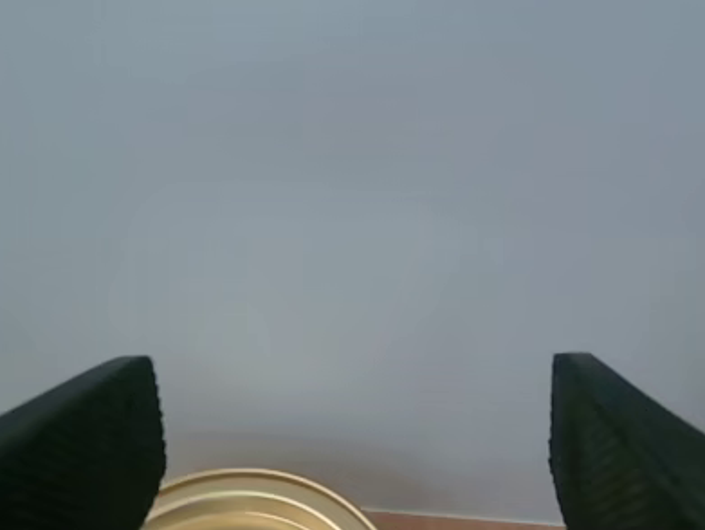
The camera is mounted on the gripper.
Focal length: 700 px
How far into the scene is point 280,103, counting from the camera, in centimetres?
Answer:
Approx. 22.9cm.
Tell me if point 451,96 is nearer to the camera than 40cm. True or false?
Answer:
True.
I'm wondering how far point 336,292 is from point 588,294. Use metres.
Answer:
Approx. 0.098m.
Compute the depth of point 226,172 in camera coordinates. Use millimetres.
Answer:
Approx. 251mm.
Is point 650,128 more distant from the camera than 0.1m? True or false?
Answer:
True.
